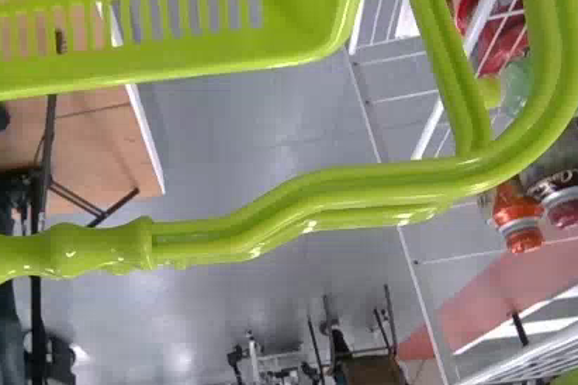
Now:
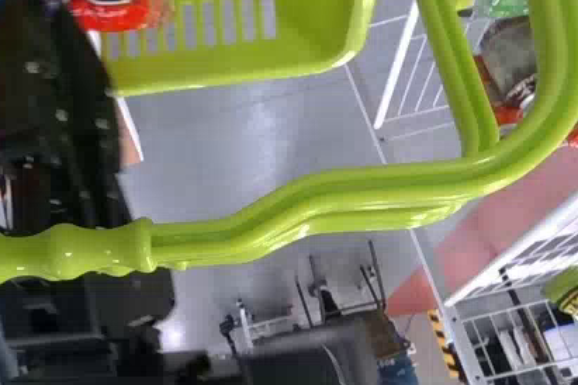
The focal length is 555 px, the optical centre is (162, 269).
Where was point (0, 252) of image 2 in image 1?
moved
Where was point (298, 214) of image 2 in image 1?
moved
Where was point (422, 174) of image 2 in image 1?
moved
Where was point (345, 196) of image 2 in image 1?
moved
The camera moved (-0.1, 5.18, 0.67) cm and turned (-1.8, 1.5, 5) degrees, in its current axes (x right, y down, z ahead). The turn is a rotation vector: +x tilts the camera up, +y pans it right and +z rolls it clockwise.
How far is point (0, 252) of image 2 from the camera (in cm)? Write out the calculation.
In image 1: it moved, so can't triangulate
Estimated depth ~ 15.2 cm
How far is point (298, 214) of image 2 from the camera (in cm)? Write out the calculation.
In image 1: it moved, so can't triangulate
Estimated depth ~ 15.9 cm
